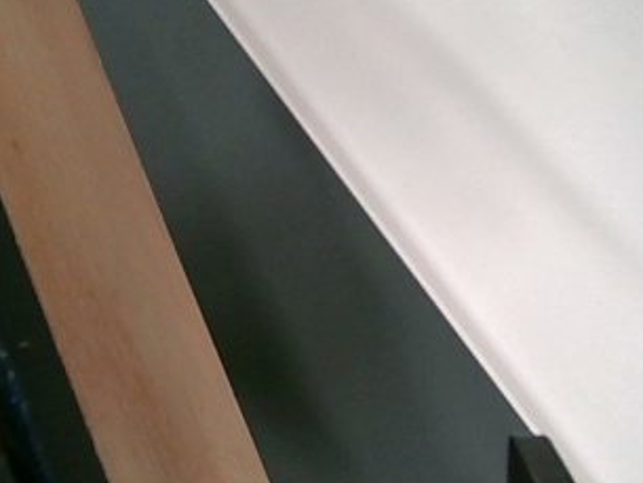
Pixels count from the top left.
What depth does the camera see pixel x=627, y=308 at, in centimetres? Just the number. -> 34.9
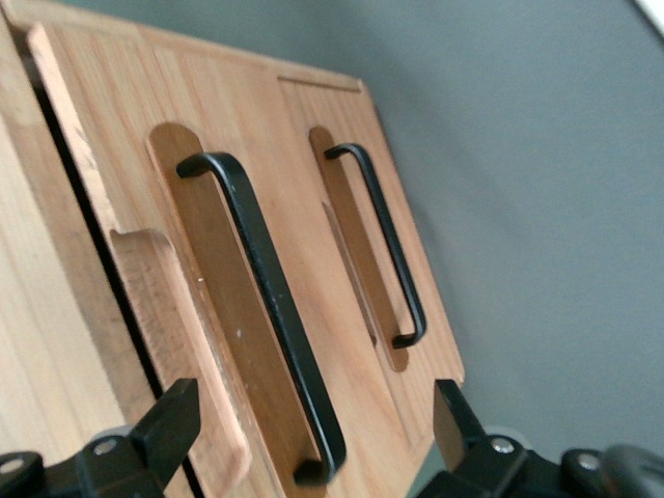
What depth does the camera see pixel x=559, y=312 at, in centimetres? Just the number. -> 37.8
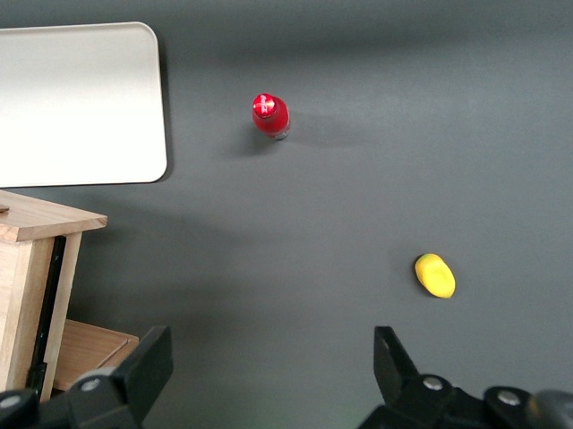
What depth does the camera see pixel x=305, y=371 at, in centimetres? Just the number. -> 65.3
